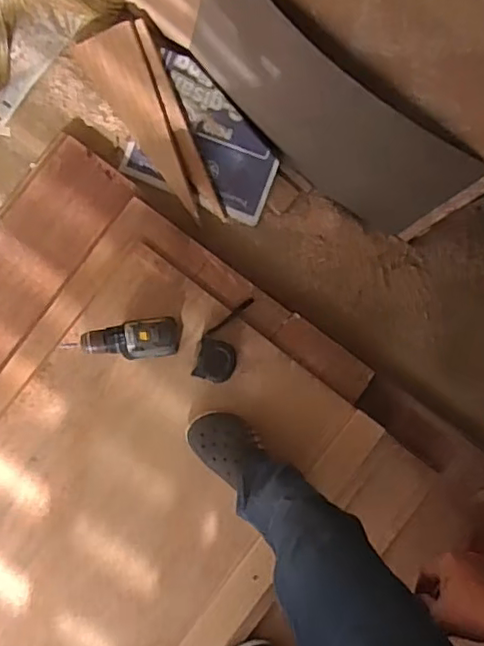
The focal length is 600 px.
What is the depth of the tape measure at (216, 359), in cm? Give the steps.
Edges: (222, 340), (209, 381)
True size ≈ 8.7 cm
Size in the image = sqrt((222 - 209)^2 + (381 - 340)^2) = 43 px
Depth = focal length * true size / size in the image = 600 * 8.7 / 43 = 121.4 cm
